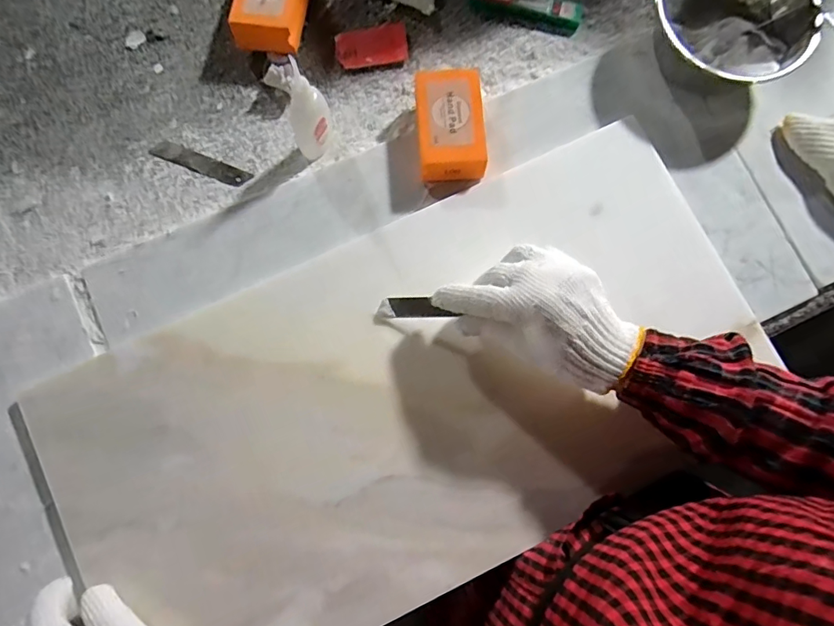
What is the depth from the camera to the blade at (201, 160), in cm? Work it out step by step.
Edge pixels: (155, 144), (247, 181)
True span across the view ≈ 9.4 cm
Span in pixels = √((247 - 155)² + (181 - 144)²) = 99 px
Focal length ≈ 460 px
Distance from the camera = focal length × true span / span in pixels = 460 × 9.4 / 99 = 43.7 cm
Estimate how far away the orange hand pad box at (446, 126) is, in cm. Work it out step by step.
Edge pixels: (447, 68), (456, 181)
True span across the view ≈ 10.5 cm
Span in pixels = √((456 - 447)² + (181 - 68)²) = 113 px
Distance from the camera = focal length × true span / span in pixels = 460 × 10.5 / 113 = 42.7 cm
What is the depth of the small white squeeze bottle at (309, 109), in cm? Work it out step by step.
Edge pixels: (290, 55), (311, 162)
True span across the view ≈ 9.5 cm
Span in pixels = √((311 - 290)² + (162 - 55)²) = 109 px
Distance from the camera = focal length × true span / span in pixels = 460 × 9.5 / 109 = 40.1 cm
